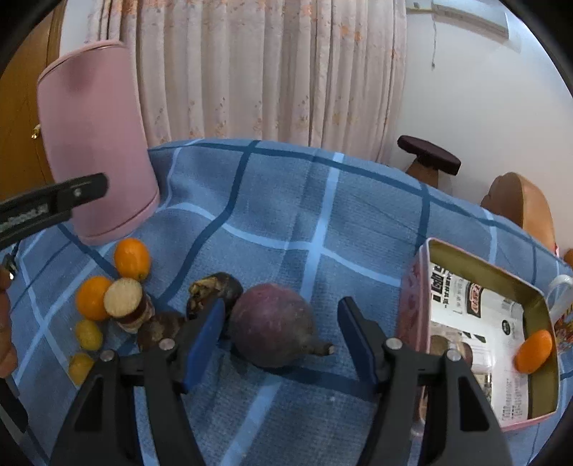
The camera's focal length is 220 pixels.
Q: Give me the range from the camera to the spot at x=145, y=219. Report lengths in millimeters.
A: Depth: 231 mm.
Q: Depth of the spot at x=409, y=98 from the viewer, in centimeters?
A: Maybe 162.2 cm.
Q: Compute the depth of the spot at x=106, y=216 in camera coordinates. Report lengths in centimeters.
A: It's roughly 18.8 cm from the lens.
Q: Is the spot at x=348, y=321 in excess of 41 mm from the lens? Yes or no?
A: Yes.
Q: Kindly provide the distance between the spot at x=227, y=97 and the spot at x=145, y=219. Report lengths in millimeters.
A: My estimate is 914 mm.
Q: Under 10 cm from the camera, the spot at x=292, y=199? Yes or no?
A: No.
